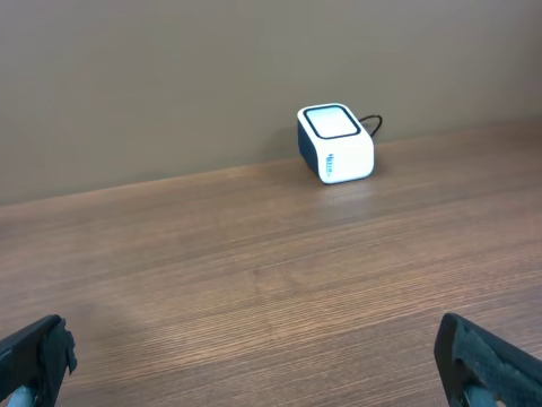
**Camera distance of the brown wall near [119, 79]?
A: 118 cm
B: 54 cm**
B

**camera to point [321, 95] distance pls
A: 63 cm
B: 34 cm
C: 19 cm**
A

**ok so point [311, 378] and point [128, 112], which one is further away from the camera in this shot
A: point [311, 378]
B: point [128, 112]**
B

